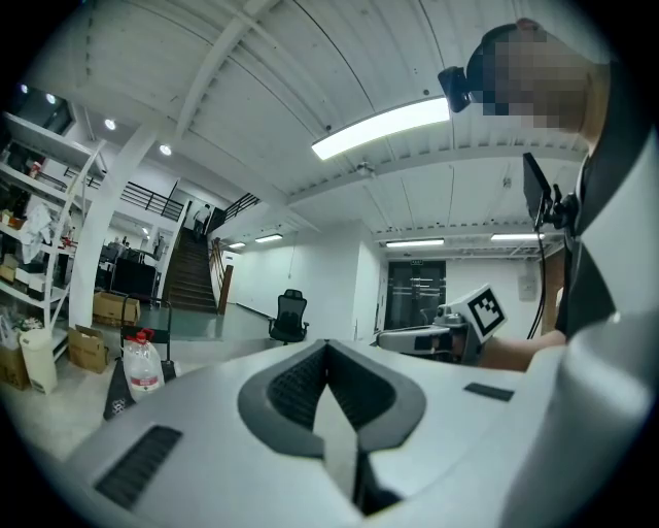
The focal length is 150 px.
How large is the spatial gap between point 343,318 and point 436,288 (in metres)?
3.482

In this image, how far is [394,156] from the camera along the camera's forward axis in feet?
5.314

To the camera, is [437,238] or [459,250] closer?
[437,238]

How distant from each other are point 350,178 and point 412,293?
168.04 inches

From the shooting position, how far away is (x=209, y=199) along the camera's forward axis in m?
6.611

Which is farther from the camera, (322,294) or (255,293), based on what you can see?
(255,293)

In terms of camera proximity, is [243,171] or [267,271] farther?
[267,271]

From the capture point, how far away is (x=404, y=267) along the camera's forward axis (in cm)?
508.9

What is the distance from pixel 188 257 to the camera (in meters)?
4.173

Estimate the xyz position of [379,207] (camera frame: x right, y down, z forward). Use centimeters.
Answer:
(97.4, -107.3, 275.3)

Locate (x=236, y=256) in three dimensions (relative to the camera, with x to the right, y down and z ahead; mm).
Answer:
(-3601, -328, 5594)

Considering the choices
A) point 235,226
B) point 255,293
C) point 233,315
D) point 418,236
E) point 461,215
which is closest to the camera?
point 461,215

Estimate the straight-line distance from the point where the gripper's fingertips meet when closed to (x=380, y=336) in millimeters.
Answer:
135

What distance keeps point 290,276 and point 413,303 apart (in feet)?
12.919

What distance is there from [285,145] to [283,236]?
3188 mm

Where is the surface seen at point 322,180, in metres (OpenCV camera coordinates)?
(-0.079, -1.320, 2.273)

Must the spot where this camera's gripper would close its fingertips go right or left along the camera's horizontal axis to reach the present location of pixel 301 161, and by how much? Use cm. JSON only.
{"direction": "left", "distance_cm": 37.9}

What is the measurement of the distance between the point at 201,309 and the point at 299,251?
2.907 m

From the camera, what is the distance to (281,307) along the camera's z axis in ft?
8.594

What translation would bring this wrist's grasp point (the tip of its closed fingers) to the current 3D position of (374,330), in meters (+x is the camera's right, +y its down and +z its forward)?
(1.342, 1.865, 4.101)

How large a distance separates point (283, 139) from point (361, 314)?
131.50 inches

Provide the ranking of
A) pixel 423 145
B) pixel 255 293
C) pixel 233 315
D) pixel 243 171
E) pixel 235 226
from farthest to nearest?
pixel 255 293
pixel 235 226
pixel 233 315
pixel 243 171
pixel 423 145

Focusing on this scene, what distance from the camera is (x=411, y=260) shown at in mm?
4334

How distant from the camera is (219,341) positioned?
182.8 cm

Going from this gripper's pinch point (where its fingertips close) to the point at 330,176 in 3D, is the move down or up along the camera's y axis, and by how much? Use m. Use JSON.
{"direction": "up", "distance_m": 1.380}

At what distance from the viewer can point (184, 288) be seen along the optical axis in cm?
319.9

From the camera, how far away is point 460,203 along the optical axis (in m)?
2.096
